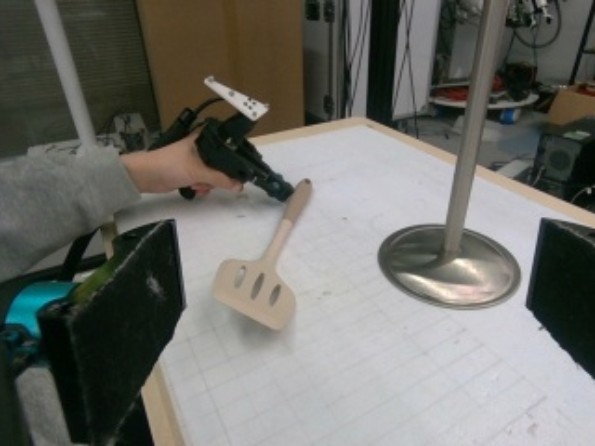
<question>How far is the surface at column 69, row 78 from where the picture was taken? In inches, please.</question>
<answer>85.8 inches</answer>
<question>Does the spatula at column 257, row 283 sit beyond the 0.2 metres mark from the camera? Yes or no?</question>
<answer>yes</answer>
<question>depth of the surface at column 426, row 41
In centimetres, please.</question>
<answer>232.8 centimetres</answer>
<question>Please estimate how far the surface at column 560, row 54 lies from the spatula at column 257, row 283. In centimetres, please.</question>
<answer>394.7 centimetres</answer>
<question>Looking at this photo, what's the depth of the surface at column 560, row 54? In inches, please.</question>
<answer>128.7 inches</answer>
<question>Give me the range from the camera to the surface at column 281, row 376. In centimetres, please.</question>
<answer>31.7 centimetres</answer>
